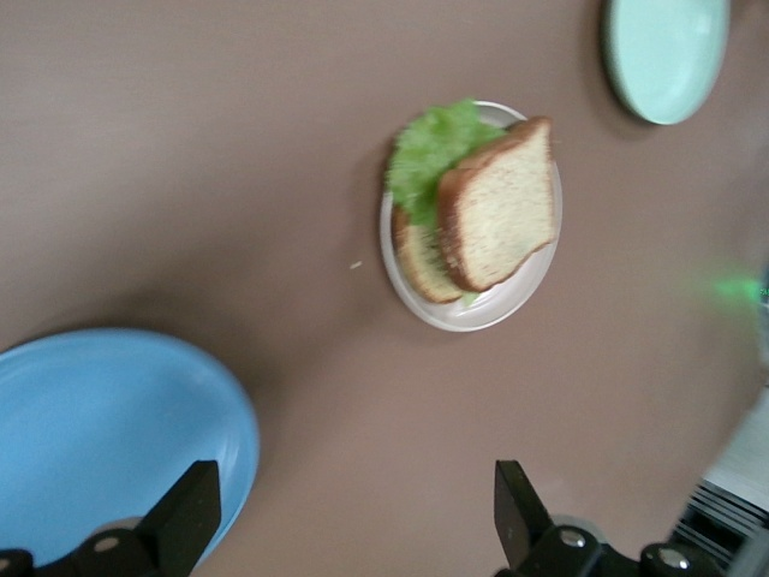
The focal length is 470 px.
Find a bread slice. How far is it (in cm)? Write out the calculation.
Position in the image: (495, 198)
Edges: (493, 141), (498, 282)
Apparent span = sqrt((498 - 493)**2 + (282 - 141)**2) = 141 px
Real span ~ 11.3 cm
Depth = focal length * real span / apparent span = 470 * 11.3 / 141 = 37.7 cm
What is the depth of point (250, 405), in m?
0.340
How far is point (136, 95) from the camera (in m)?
0.286
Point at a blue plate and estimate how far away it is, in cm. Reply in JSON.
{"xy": [111, 411], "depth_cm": 30.7}
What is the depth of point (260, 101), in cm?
32.3
